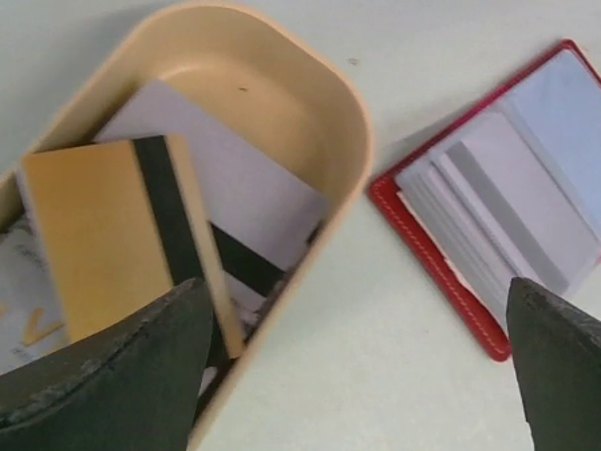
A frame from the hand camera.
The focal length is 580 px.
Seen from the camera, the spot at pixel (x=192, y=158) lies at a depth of 23 cm.
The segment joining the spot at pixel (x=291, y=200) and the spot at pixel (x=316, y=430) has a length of 10 cm.
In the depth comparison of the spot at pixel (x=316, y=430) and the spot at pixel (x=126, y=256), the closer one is the spot at pixel (x=126, y=256).
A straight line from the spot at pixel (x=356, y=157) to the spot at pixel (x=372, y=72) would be 7 cm long.
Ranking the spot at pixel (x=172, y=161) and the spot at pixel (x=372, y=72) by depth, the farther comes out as the spot at pixel (x=372, y=72).
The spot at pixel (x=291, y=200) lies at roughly 23 cm from the camera.
